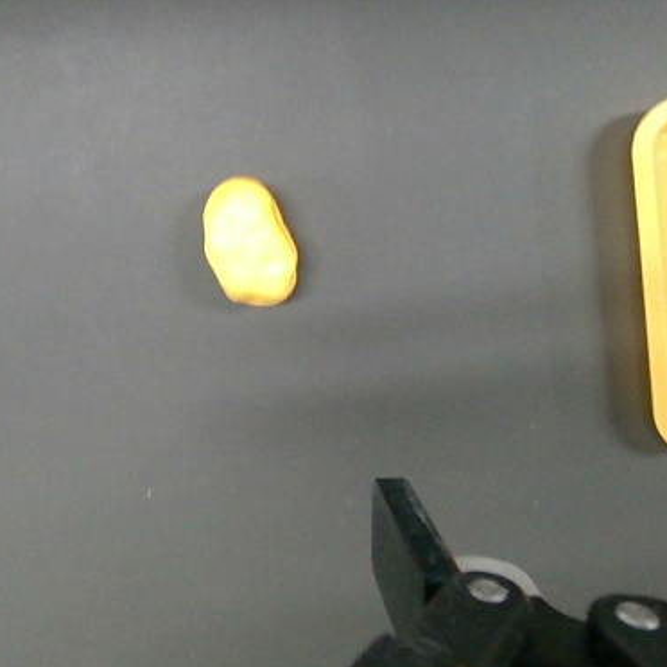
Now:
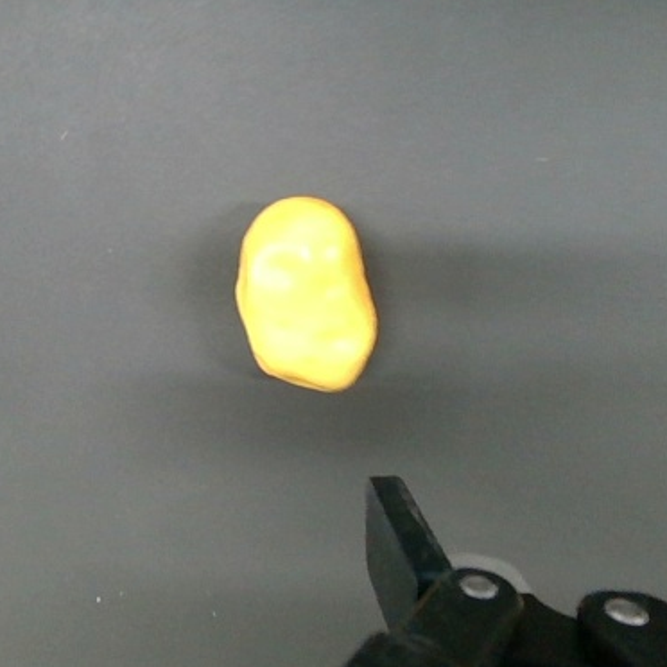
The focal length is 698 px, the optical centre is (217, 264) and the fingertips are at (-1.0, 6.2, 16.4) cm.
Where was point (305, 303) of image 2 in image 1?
[247, 242]
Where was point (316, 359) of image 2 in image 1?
[261, 278]
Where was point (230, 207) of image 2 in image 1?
[193, 197]
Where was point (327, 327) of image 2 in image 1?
[264, 254]
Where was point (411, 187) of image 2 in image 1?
[306, 162]
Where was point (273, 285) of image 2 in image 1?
[225, 236]
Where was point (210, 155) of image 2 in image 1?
[174, 165]
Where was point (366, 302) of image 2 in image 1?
[287, 235]
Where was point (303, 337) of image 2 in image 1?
[250, 265]
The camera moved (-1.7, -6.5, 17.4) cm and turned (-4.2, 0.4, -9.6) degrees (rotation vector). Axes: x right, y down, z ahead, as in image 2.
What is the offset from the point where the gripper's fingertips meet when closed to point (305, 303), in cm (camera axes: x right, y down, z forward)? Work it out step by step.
Match in image 1: (247, 242)
Lens distortion: small
With the camera's turn undone = (247, 242) rotated by (4.2, -0.4, 9.6) degrees = (250, 196)
Disparity in y = 196 - 303 = -107 px
Pixels from centre = 196 - 264 = -68 px
Depth = (focal length * move down - pixels from centre * move ahead) / disparity = (698 * (-6.5) - (-68) * 17.4) / (-107) = (-4537 - (-1183.2)) / (-107) = -3353.8 / (-107) = 31.3 cm
Right of the camera = (x - centre x) * depth / focal length = (305 - 217) * 31.3 / 698 = 3.9 cm
Down from the camera = (y - centre y) * depth / focal length = (303 - 264) * 31.3 / 698 = 1.7 cm
From the fingertips = (right, down, depth) - fingertips = (3.9, 1.7, 31.3) - (-1.0, 6.2, 16.4) = (4.9, -4.5, 14.9) cm
Between the fingers? no
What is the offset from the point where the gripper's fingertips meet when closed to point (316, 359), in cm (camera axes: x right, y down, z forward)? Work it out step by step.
Match in image 1: (261, 278)
Lens distortion: small
With the camera's turn undone = (261, 278) rotated by (4.2, -0.4, 9.6) degrees = (257, 234)
Disparity in y = 234 - 359 = -125 px
Pixels from centre = 234 - 264 = -30 px
Depth = (focal length * move down - pixels from centre * move ahead) / disparity = (698 * (-6.5) - (-30) * 17.4) / (-125) = (-4537 - (-522)) / (-125) = -4015 / (-125) = 32.1 cm
Right of the camera = (x - centre x) * depth / focal length = (316 - 217) * 32.1 / 698 = 4.6 cm
Down from the camera = (y - centre y) * depth / focal length = (359 - 264) * 32.1 / 698 = 4.4 cm
From the fingertips = (right, down, depth) - fingertips = (4.6, 4.4, 32.1) - (-1.0, 6.2, 16.4) = (5.6, -1.8, 15.7) cm
Between the fingers? no
